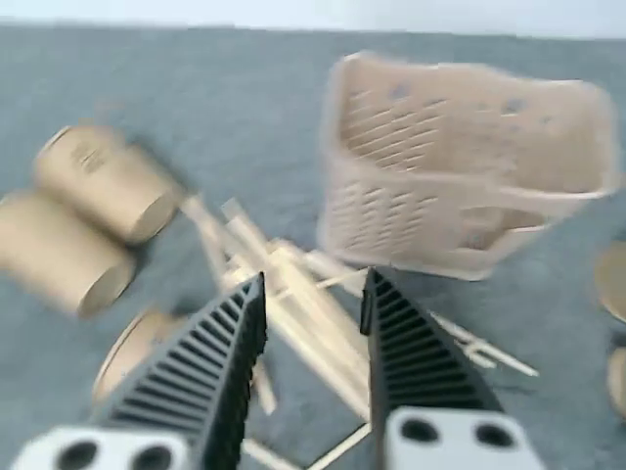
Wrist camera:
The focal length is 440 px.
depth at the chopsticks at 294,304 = 34.7 centimetres
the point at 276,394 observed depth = 32.3 centimetres
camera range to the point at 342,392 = 32.2 centimetres
